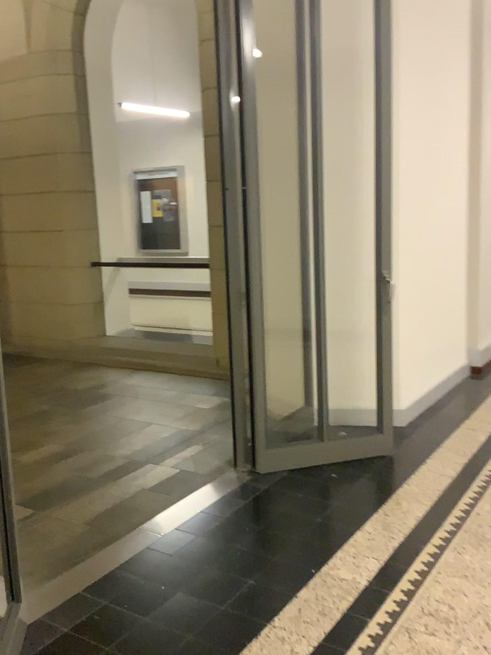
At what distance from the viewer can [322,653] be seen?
229cm

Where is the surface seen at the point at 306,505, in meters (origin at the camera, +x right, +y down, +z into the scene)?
(0.30, 0.87, 3.40)

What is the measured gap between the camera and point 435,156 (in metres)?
4.71

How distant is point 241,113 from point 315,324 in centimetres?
156

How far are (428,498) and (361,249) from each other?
1.64m

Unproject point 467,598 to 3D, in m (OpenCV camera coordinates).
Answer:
(0.82, 1.00, 2.59)

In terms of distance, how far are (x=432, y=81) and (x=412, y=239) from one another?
3.57 feet

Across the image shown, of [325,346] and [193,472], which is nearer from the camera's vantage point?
[193,472]

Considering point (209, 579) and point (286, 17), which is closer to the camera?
point (209, 579)

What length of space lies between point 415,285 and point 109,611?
2.89 meters

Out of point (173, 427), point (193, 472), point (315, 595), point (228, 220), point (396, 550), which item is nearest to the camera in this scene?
point (315, 595)

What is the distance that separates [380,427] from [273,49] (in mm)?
2441

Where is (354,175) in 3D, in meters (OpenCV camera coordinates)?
(0.68, -0.95, 4.29)

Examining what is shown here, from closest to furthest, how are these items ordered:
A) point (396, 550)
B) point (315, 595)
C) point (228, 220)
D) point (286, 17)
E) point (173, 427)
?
point (315, 595)
point (396, 550)
point (228, 220)
point (286, 17)
point (173, 427)

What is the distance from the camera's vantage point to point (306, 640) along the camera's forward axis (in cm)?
236

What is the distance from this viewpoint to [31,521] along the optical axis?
3.28 m

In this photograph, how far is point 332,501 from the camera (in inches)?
135

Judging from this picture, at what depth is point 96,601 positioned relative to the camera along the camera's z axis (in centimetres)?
261

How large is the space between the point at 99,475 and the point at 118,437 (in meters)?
0.64

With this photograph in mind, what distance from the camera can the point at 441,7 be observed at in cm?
457

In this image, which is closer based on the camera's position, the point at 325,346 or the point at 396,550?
the point at 396,550

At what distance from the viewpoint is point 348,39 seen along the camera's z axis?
4.16m

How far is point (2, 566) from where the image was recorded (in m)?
2.18
